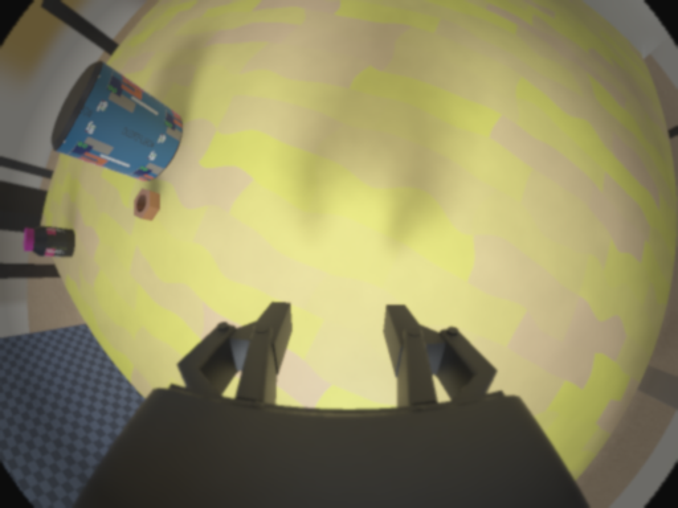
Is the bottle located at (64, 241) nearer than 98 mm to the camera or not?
No.

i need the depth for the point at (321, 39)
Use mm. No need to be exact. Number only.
161

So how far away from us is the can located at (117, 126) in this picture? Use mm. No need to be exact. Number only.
106

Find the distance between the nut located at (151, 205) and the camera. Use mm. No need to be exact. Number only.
166

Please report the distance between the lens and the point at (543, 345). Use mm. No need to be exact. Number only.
129

